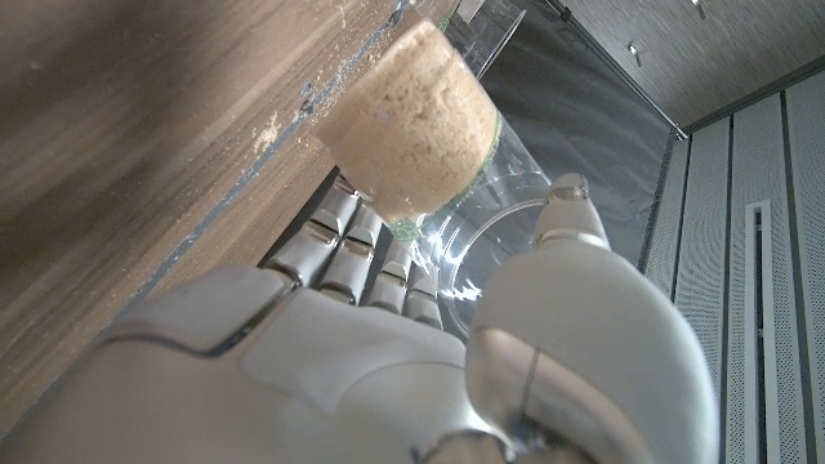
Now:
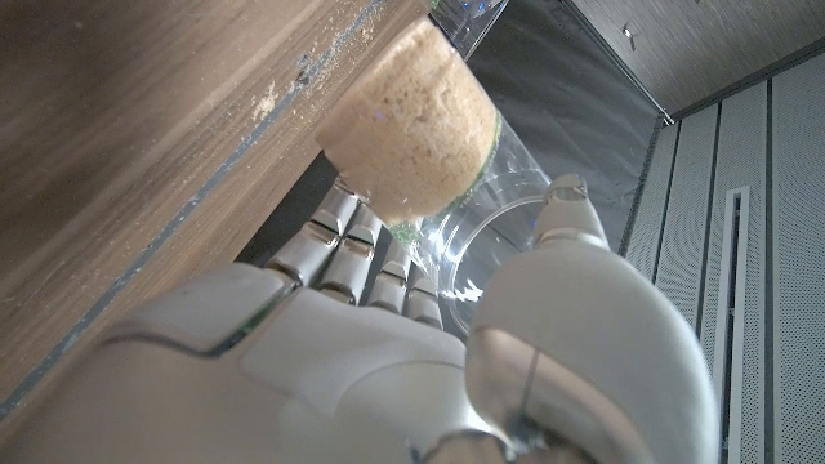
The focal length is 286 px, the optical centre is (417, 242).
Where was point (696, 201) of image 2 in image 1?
[713, 216]
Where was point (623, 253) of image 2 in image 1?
[641, 270]
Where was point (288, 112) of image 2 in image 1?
[292, 141]
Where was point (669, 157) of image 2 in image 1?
[682, 172]
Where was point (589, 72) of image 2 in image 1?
[598, 90]
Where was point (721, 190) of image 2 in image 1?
[739, 203]
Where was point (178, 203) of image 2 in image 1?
[172, 242]
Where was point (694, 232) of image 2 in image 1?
[713, 248]
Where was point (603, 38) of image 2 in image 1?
[610, 55]
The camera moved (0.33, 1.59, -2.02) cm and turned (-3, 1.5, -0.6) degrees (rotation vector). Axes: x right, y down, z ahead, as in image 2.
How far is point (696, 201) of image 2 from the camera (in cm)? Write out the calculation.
In image 1: (713, 216)
Lens distortion: small
With the camera's turn undone = (713, 216) rotated by (3, -1.5, 0.6) degrees = (700, 205)
Disparity in x = 700 - 696 = 4 px, too small to triangulate
Estimated depth ≈ 158.1 cm
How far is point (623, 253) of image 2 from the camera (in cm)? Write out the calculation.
In image 1: (641, 270)
Lens distortion: small
With the camera's turn undone = (641, 270) rotated by (3, -1.5, 0.6) degrees = (628, 257)
Disparity in x = 628 - 623 = 5 px, too small to triangulate
Estimated depth ≈ 89.4 cm
